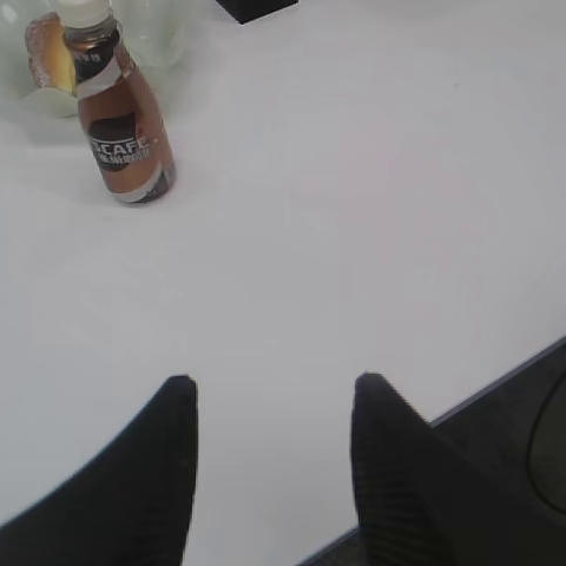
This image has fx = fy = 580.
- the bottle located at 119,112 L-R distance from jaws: left: 10 cm
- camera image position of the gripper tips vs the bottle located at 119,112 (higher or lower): lower
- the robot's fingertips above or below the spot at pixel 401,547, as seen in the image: above
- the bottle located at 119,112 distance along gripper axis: 31 cm
